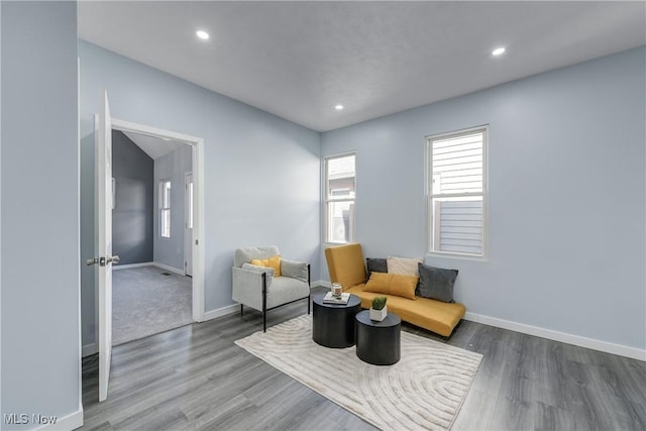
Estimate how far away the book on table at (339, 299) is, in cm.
284.2
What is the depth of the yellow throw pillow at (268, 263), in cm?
364.8
